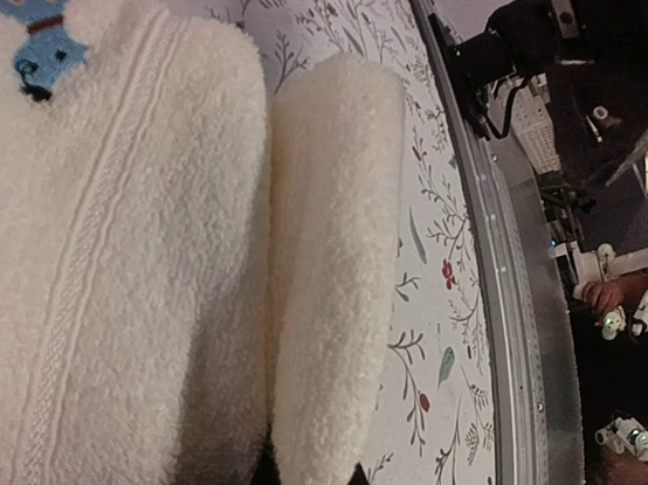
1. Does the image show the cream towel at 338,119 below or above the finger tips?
above
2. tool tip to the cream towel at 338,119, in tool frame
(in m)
right: 0.01 m / up: 0.08 m / forward: 0.03 m
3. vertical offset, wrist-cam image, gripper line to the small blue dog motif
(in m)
up: 0.11 m
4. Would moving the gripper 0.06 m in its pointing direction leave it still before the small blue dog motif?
no
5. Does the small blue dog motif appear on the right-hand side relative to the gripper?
no
